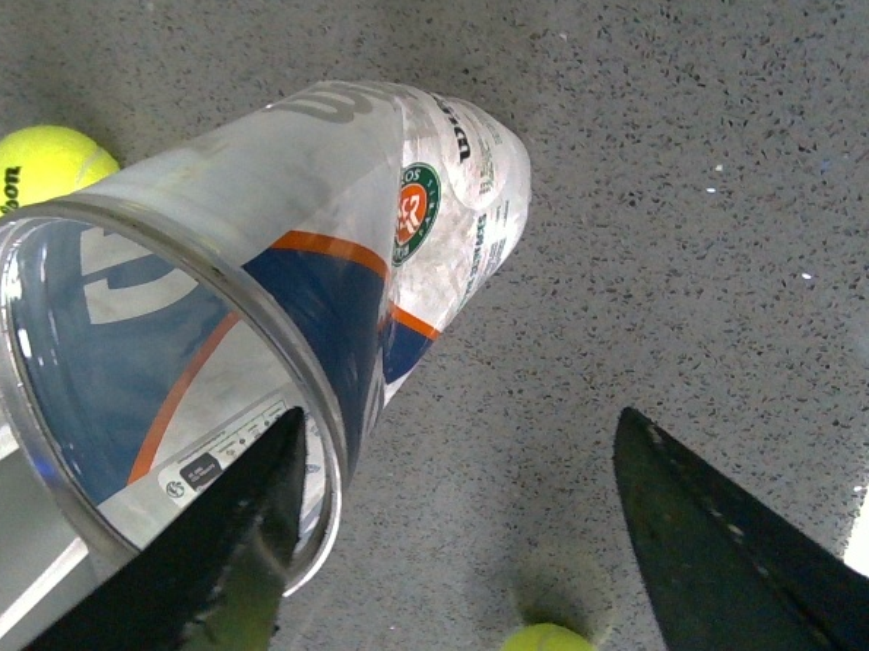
[request] Which is closer to the manipulator's fingertips, the tennis ball located at (40,162) or the can located at (279,263)?
[reply] The can.
